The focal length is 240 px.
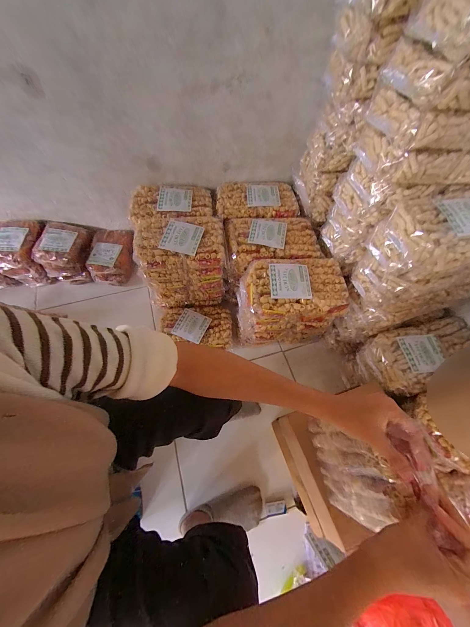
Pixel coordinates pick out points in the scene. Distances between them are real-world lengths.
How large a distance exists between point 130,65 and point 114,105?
0.388 ft

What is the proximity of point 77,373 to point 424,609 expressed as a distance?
81.2 centimetres

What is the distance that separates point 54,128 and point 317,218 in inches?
30.71

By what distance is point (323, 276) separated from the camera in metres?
0.633

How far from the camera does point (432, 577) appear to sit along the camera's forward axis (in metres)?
0.221

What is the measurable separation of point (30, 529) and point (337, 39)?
854mm

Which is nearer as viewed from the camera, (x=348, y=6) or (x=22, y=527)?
(x=22, y=527)

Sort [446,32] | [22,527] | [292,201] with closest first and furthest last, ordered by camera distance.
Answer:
[22,527], [446,32], [292,201]

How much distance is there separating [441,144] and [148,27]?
2.043 ft

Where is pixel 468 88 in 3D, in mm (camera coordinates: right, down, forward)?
(355, -342, 367)

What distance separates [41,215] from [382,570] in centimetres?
119.7

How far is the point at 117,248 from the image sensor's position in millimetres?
886

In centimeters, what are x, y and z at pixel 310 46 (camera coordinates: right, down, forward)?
(17.4, -61.3, 55.5)

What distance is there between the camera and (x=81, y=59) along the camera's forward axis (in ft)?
1.739

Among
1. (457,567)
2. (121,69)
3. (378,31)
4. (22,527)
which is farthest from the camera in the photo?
(121,69)

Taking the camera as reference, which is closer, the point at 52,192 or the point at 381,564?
the point at 381,564

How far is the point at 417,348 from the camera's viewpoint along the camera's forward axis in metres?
0.619

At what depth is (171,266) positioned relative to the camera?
66.0cm

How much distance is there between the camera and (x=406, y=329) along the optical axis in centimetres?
65.1

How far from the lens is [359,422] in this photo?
1.006ft

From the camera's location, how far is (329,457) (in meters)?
0.447

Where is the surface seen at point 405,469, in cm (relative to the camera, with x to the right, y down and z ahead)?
(20.3, 18.5, 28.7)

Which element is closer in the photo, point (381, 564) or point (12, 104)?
point (381, 564)
